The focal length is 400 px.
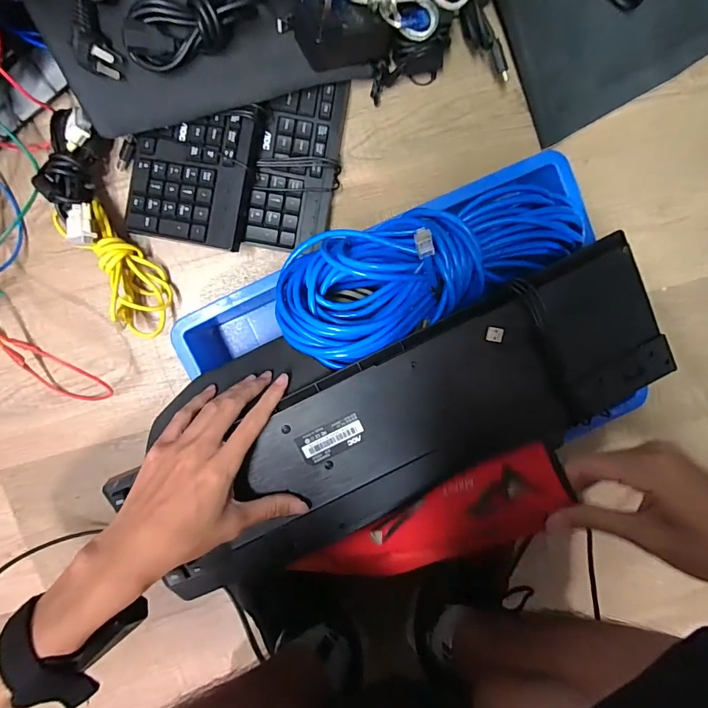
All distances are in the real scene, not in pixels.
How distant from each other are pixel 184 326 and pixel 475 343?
0.284 m

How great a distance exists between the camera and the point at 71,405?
481 millimetres

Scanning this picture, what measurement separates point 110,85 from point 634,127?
57.8cm

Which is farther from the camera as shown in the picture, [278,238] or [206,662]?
[206,662]

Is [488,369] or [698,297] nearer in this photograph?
[488,369]

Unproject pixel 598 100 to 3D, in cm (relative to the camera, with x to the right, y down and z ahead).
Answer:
(28.6, -29.6, 47.0)

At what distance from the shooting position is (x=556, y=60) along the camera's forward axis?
1.472 ft

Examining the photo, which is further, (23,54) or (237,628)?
(237,628)

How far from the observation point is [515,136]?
469 millimetres

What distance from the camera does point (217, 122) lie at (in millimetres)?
413

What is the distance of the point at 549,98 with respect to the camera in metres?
0.457

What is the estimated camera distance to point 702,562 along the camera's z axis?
244 mm

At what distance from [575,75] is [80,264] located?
1.991 feet

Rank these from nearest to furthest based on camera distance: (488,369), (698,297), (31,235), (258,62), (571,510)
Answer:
(571,510) → (488,369) → (258,62) → (31,235) → (698,297)

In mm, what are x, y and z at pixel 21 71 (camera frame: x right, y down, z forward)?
(-339, -288, 409)

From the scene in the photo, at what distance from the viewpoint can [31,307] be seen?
46.6cm

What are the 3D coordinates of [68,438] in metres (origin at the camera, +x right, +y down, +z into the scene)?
(-0.344, 0.102, 0.484)

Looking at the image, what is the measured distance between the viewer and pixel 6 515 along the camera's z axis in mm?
496

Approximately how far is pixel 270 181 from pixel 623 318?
37.7 cm

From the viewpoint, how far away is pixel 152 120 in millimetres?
415

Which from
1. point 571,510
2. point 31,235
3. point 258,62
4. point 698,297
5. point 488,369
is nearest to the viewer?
point 571,510

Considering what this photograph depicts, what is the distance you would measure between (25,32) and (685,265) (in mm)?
760

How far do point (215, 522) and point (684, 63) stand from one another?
2.289ft
